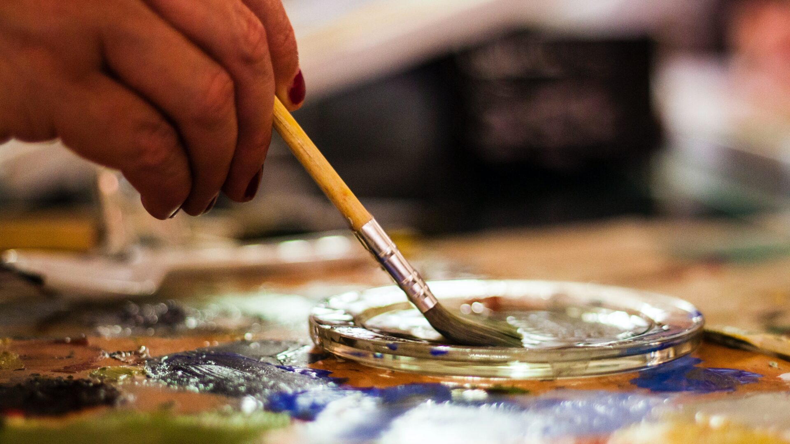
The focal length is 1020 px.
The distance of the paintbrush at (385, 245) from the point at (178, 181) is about 55 millimeters.
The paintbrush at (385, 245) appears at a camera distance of 262 millimeters.
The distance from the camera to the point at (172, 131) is 247 millimeters.
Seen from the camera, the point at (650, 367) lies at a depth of 255 millimeters.
